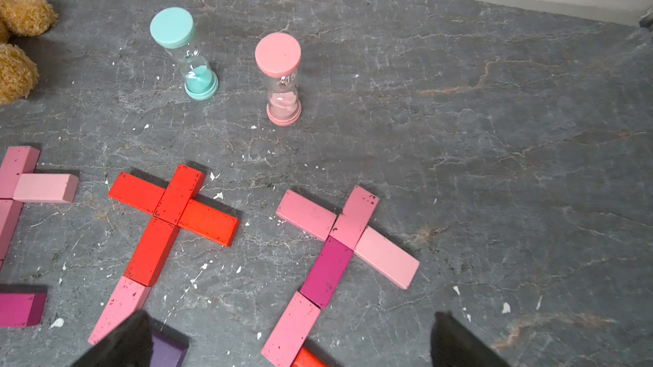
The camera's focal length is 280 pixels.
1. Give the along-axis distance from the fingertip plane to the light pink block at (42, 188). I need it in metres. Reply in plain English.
In the pointing direction, the distance still to close between the jaws and the light pink block at (42, 188) is 0.210 m.
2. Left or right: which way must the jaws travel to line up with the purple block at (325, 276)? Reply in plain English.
To grasp the purple block at (325, 276), the jaws have to slide right.
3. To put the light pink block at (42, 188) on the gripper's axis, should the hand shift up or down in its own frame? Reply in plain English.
In the tool frame, pointing straight at the light pink block at (42, 188) requires the gripper to move down.
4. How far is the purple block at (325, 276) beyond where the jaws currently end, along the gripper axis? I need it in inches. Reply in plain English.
The approach-axis offset between the TCP and the purple block at (325, 276) is 5.6 in.
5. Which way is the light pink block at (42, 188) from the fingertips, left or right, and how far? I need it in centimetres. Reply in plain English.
The side-to-side move that centers the gripper on the light pink block at (42, 188) is 28.9 cm to the left.
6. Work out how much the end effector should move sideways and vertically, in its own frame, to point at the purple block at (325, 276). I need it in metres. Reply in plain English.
To line the gripper up with the purple block at (325, 276) in its own frame, it should move 0.028 m to the right and 0.130 m down.
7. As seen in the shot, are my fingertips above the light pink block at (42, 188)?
No.
